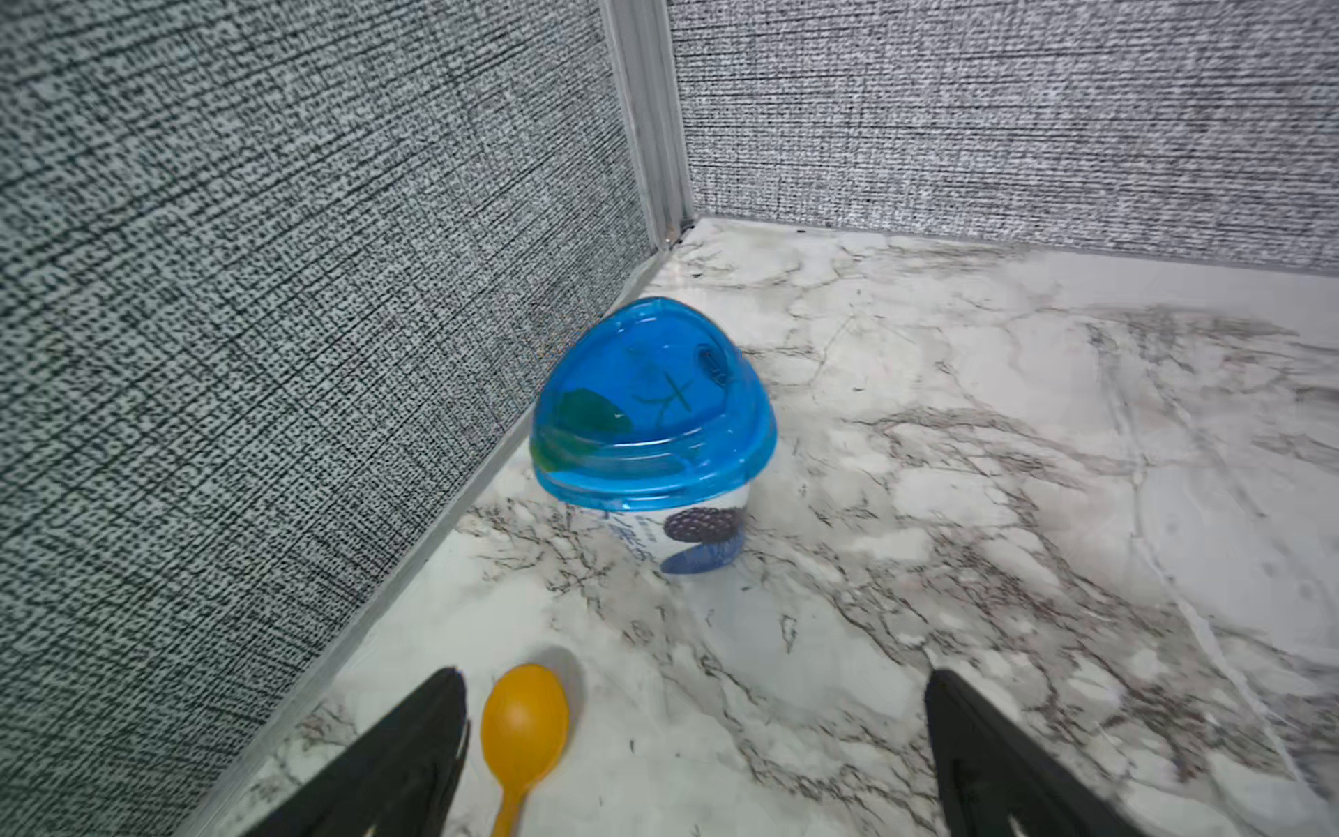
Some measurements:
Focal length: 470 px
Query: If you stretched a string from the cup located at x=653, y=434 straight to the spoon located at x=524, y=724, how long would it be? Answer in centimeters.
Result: 13.3
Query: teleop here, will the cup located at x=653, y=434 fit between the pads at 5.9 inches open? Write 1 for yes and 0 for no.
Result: 1
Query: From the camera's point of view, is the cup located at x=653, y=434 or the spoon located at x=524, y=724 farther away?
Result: spoon
